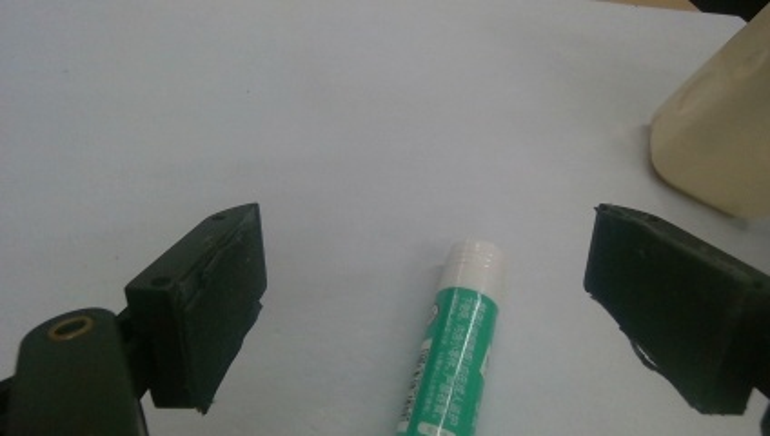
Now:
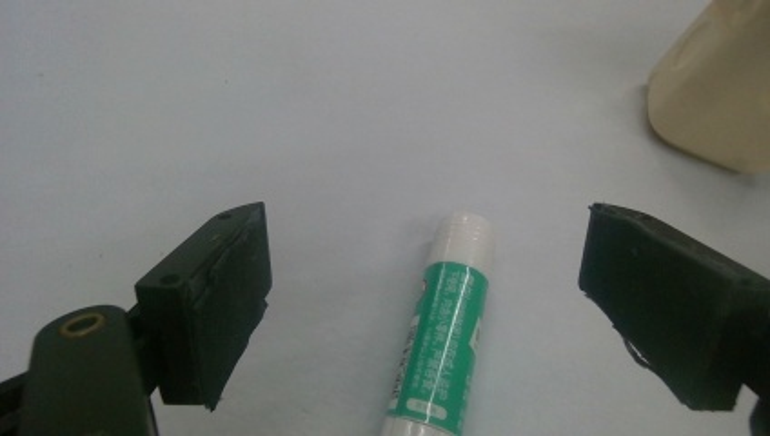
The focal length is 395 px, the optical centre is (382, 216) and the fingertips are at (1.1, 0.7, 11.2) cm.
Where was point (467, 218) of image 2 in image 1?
[480, 246]
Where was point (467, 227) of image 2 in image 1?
[480, 255]
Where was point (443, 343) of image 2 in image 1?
[454, 368]
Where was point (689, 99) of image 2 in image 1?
[690, 143]
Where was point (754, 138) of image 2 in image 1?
[751, 186]
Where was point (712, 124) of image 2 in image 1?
[712, 169]
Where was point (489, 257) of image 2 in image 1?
[500, 283]
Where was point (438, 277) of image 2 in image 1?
[450, 302]
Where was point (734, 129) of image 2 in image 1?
[732, 176]
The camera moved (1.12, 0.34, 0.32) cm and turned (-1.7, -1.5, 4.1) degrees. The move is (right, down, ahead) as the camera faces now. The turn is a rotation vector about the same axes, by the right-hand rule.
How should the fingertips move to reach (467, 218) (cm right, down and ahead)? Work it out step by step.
In image 1: (480, 246)
Lens distortion: small
Without the rotation = (480, 246) rotated by (1.7, 1.5, -4.1) degrees = (492, 227)
Disparity in x = 492 − 467 = 25 px
Pixels from centre = 492 − 382 = 110 px
Depth = (focal length × move right − pixels from centre × move ahead) ÷ disparity = (395 × 1.12 − 110 × 0.32) ÷ 25 = (442.4 − 35.2) ÷ 25 = 407.2 ÷ 25 = 16.3 cm
Right of the camera = (x − centre x) × depth ÷ focal length = (467 − 382) × 16.3 ÷ 395 = 3.5 cm
Down from the camera = (y − centre y) × depth ÷ focal length = (218 − 216) × 16.3 ÷ 395 = 0.1 cm
From the fingertips = (right, down, depth) − fingertips = (3.5, 0.1, 16.3) − (1.1, 0.7, 11.2) = (2.4, -0.6, 5.1) cm
Between the fingers? no
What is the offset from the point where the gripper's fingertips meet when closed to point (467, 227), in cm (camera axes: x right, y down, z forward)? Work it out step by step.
In image 1: (480, 255)
Lens distortion: small
Without the rotation = (480, 255) rotated by (1.7, 1.5, -4.1) degrees = (493, 236)
Disparity in x = 493 − 467 = 26 px
Pixels from centre = 493 − 382 = 111 px
Depth = (focal length × move right − pixels from centre × move ahead) ÷ disparity = (395 × 1.12 − 111 × 0.32) ÷ 26 = (442.4 − 35.52) ÷ 26 = 406.88 ÷ 26 = 15.6 cm
Right of the camera = (x − centre x) × depth ÷ focal length = (467 − 382) × 15.6 ÷ 395 = 3.4 cm
Down from the camera = (y − centre y) × depth ÷ focal length = (227 − 216) × 15.6 ÷ 395 = 0.4 cm
From the fingertips = (right, down, depth) − fingertips = (3.4, 0.4, 15.6) − (1.1, 0.7, 11.2) = (2.3, -0.3, 4.4) cm
Between the fingers? no
